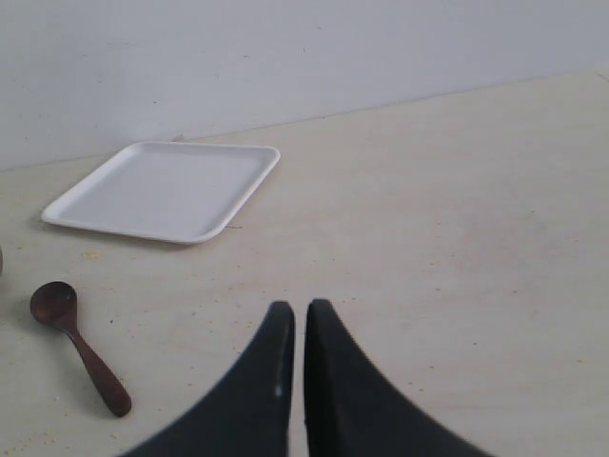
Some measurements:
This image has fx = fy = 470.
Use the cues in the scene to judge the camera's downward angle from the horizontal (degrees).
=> 37
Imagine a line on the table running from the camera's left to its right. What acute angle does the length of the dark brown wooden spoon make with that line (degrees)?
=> 43
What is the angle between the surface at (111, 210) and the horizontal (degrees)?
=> 1
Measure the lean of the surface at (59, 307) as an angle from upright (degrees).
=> 81
